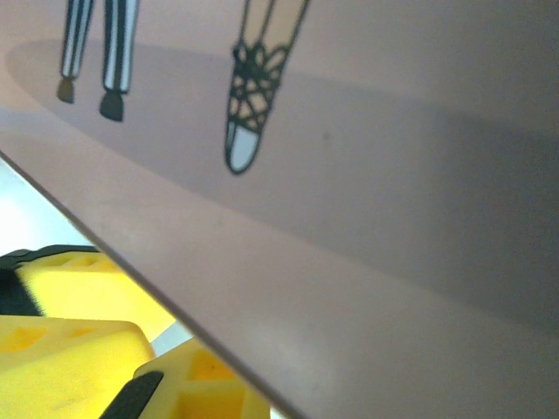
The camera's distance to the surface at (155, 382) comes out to 6.3 centimetres.
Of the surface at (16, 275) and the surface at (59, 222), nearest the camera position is the surface at (16, 275).
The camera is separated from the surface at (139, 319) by 13.2 centimetres.
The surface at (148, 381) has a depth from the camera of 6.4 centimetres.
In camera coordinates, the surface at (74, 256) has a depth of 13.9 centimetres.
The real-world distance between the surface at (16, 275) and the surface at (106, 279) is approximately 3.4 centimetres.
